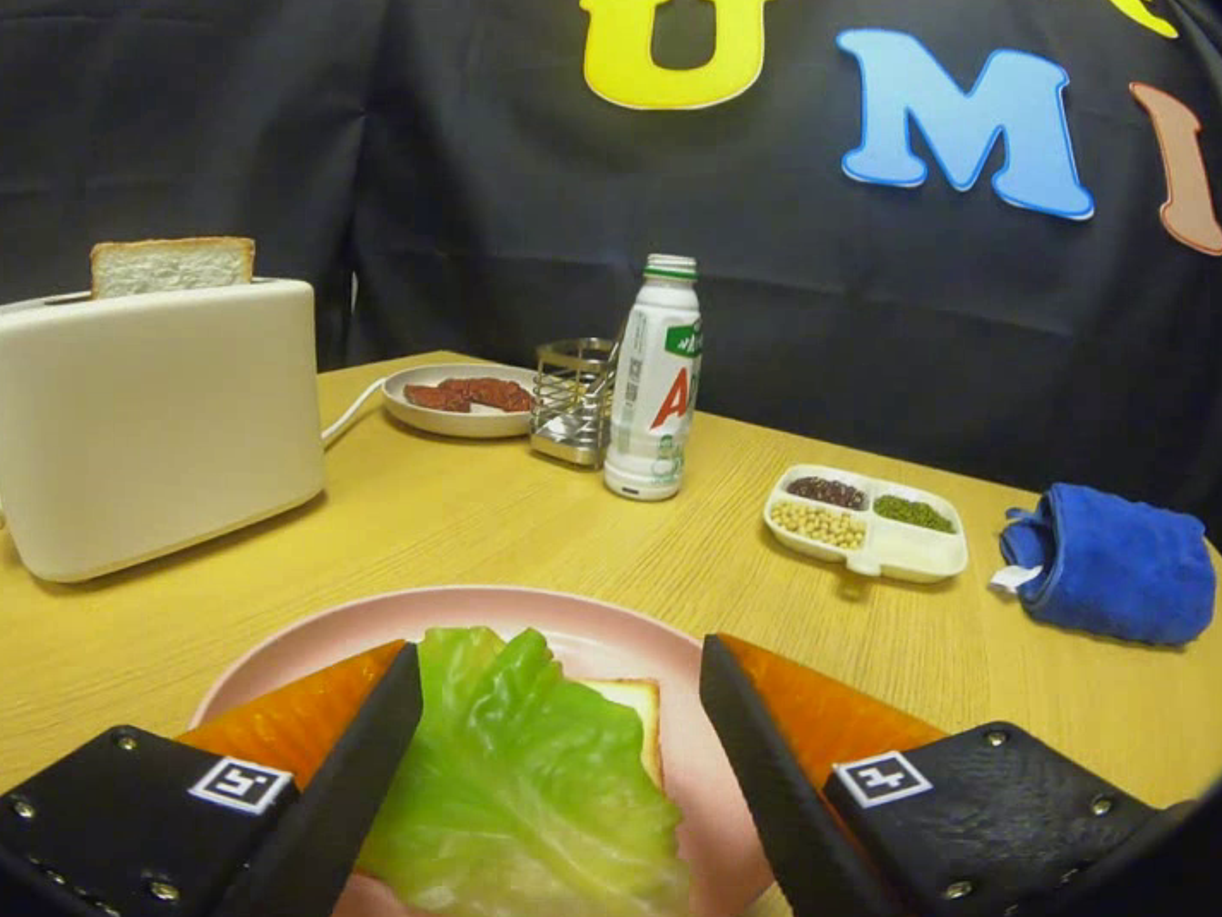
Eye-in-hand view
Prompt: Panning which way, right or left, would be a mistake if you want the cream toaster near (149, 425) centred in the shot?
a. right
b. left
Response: a. right

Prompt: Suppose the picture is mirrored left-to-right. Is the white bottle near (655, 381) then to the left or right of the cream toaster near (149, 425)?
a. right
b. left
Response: b. left

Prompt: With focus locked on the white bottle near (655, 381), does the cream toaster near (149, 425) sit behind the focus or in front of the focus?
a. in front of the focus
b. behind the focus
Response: a. in front of the focus

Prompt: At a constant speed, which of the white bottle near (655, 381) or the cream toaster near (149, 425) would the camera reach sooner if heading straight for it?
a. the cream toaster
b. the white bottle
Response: a. the cream toaster

